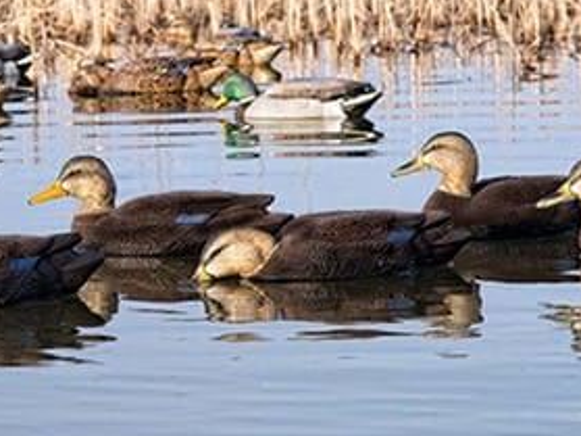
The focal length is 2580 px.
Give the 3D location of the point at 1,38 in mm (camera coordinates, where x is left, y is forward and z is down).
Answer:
(3038, 26980, -1880)

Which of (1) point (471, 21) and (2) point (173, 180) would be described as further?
(1) point (471, 21)

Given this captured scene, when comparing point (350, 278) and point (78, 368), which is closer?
point (78, 368)

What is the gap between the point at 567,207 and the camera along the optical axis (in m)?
13.2

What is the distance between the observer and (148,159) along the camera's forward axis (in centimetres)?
1692

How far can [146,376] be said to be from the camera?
927cm

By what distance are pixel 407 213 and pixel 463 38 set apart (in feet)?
47.6

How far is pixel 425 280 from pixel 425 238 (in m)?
0.21

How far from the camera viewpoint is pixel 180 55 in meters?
23.6

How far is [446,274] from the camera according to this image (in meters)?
11.9

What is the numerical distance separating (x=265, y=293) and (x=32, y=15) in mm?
15726

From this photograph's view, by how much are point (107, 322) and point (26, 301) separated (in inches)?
23.9

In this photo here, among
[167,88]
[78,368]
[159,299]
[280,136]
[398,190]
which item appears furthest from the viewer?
[167,88]

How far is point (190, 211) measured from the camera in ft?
41.5

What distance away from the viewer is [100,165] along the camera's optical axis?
13180 millimetres

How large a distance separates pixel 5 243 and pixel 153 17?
54.0ft

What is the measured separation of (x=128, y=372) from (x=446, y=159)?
14.2ft

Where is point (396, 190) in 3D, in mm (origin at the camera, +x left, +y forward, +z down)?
(-612, 14864, -156)

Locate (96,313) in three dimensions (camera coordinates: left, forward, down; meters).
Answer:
(0.83, 11.00, 0.41)

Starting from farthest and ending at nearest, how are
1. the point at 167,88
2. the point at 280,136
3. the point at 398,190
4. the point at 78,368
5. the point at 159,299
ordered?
the point at 167,88 > the point at 280,136 > the point at 398,190 > the point at 159,299 > the point at 78,368

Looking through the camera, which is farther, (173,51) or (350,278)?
(173,51)

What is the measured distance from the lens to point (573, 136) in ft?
58.3

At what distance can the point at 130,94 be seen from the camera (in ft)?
74.4
